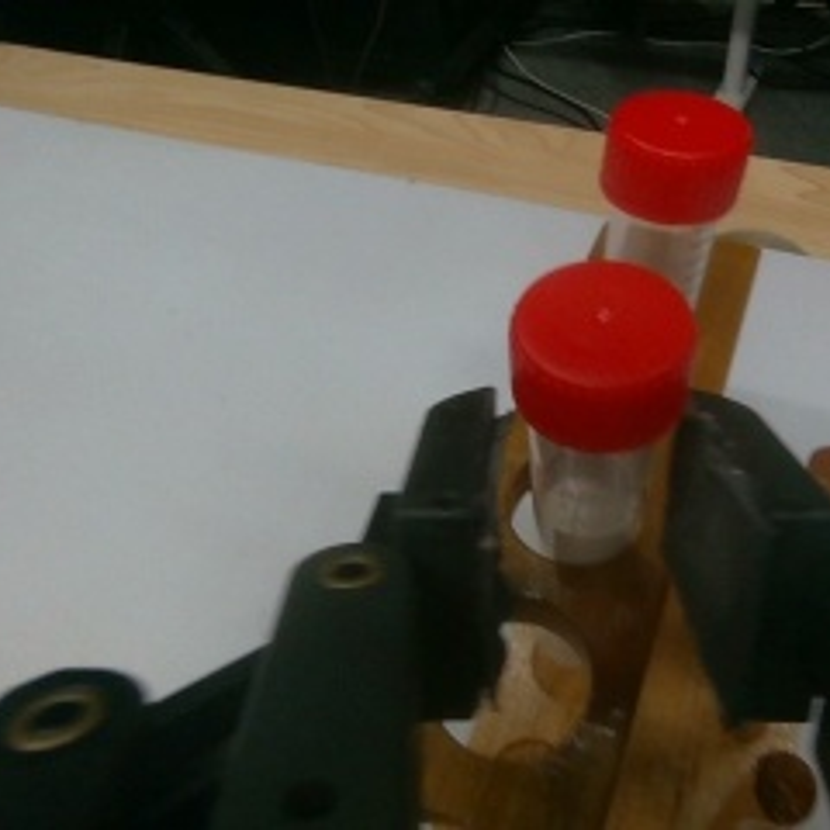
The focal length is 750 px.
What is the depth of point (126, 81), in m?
0.470
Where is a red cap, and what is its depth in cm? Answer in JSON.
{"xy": [600, 319], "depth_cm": 6.8}
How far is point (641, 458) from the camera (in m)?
0.078
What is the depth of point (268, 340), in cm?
27.7
